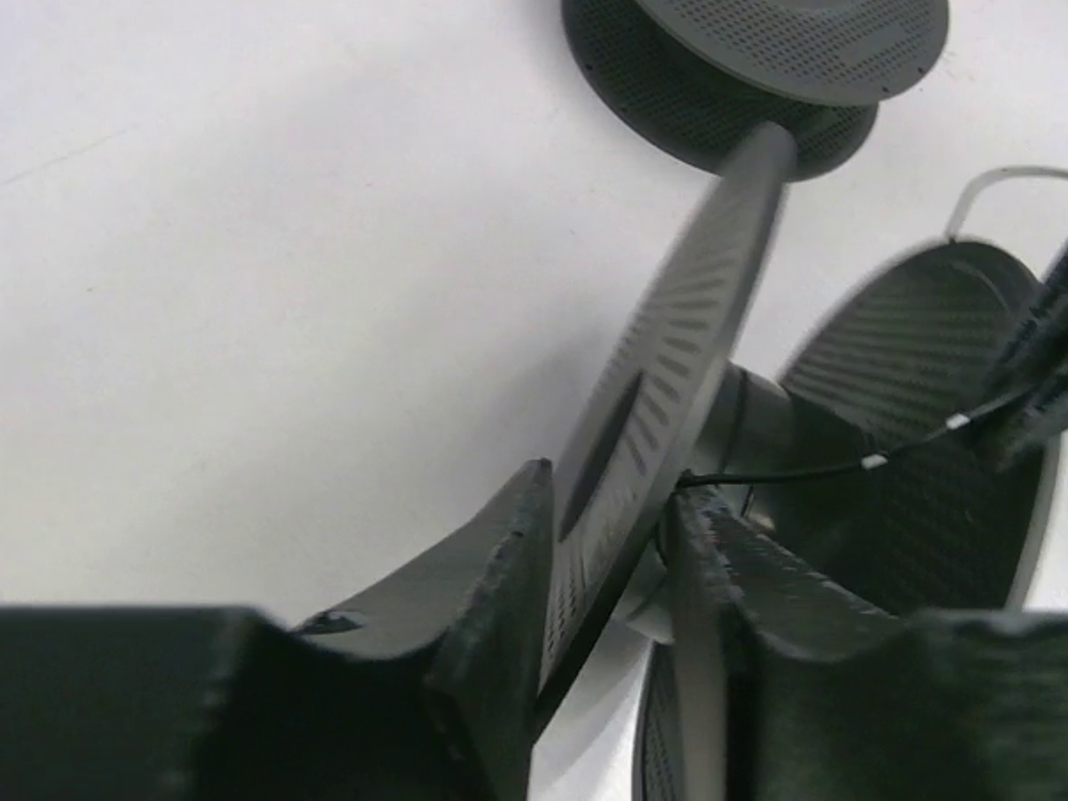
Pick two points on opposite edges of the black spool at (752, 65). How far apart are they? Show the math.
Real span ≈ 18.0 cm
Endpoints: (579, 65), (930, 65)
Span in pixels = 930 - 579 = 351 px
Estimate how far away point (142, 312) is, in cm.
29.2
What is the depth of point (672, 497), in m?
0.121
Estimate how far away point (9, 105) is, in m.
0.306
